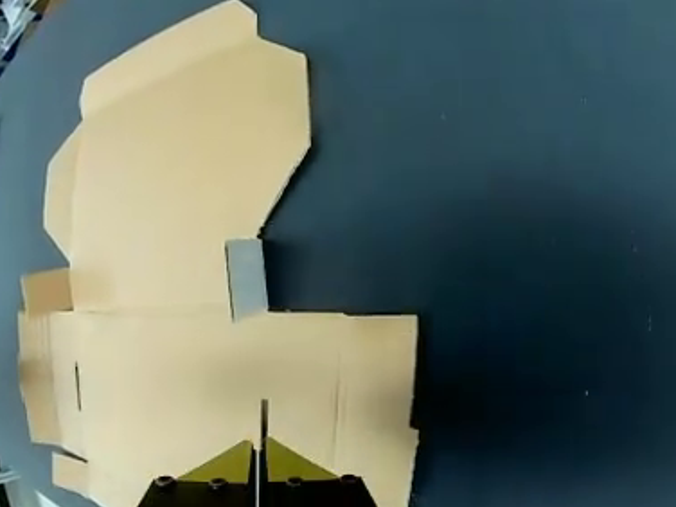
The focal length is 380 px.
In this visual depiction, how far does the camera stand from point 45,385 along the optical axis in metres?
0.263

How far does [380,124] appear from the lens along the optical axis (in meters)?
0.182

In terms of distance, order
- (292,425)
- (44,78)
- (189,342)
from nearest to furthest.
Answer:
(292,425), (189,342), (44,78)

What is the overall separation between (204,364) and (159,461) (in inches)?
3.49

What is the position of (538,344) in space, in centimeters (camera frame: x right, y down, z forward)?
(8.9, 3.5, 14.6)

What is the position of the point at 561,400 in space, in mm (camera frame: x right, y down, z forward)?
(103, 58, 138)

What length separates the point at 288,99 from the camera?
0.196m

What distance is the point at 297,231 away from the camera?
192 millimetres

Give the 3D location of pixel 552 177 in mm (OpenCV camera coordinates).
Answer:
(99, -37, 150)

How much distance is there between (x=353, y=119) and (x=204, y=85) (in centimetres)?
11.1

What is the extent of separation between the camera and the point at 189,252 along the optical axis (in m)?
0.214

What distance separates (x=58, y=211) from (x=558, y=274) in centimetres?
36.3

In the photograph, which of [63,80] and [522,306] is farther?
[63,80]

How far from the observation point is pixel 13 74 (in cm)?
41.5

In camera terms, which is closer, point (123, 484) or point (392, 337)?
point (392, 337)

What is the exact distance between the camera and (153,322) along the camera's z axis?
0.222m

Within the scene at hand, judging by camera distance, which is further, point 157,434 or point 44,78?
point 44,78

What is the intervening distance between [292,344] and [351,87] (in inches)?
5.43

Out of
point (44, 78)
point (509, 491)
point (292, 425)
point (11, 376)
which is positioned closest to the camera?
point (509, 491)

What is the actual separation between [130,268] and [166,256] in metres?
0.038

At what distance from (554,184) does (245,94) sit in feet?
0.570

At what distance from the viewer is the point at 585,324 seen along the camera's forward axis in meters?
0.139

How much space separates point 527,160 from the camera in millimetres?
155
